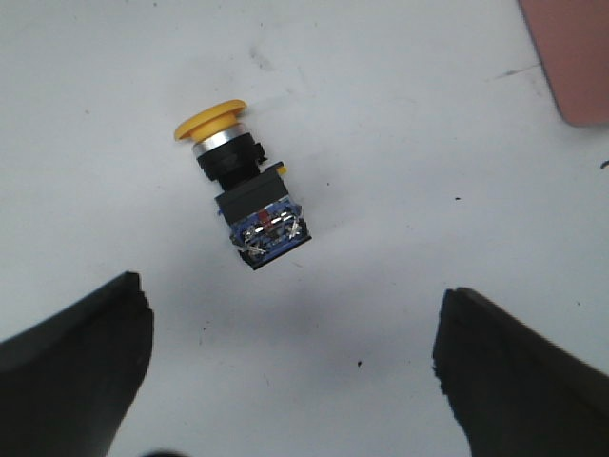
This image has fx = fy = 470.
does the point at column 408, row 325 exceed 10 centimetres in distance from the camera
Yes
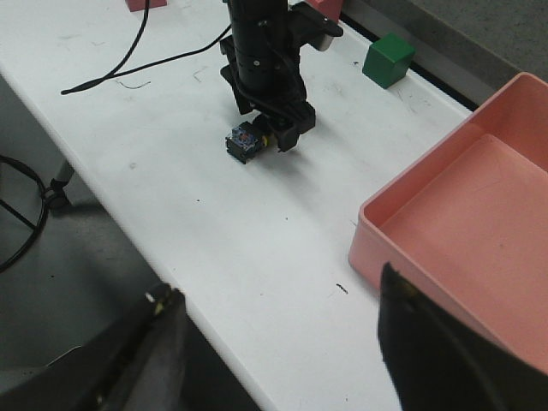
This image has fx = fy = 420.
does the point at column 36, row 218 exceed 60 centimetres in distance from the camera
Yes
